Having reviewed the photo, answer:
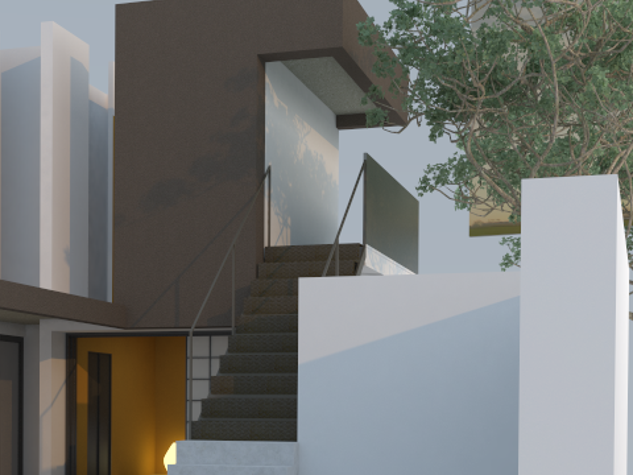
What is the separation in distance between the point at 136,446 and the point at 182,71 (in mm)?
5527

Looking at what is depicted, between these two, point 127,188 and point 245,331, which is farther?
point 127,188

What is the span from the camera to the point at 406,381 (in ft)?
34.1

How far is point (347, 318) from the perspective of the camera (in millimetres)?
10612

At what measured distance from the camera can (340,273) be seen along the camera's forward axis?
42.4ft

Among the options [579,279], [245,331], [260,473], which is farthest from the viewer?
[245,331]

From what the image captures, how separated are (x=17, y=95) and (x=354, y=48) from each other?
4.70 m

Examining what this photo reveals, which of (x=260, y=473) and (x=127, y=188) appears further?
(x=127, y=188)

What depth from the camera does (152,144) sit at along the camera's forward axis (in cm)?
1374

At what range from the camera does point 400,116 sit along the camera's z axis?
1627cm

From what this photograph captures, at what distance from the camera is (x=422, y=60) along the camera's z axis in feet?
39.6

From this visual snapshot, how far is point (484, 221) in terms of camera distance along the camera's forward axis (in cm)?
2503

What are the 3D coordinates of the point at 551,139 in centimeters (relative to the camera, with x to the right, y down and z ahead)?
(221, -90, 1132)

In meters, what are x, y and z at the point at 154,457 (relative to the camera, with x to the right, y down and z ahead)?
(-2.39, 3.21, 16.89)

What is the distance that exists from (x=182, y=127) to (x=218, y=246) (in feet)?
4.72

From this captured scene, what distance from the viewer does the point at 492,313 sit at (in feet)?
33.7

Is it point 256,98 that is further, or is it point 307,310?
point 256,98

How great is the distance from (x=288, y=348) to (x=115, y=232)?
297 cm

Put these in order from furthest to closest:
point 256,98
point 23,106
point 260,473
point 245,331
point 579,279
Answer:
1. point 23,106
2. point 256,98
3. point 245,331
4. point 260,473
5. point 579,279

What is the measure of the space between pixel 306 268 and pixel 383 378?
2.85 metres

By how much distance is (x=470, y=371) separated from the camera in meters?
10.2

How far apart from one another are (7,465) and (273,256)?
4508 mm

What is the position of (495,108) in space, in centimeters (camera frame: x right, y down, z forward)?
(178, -126, 1210)
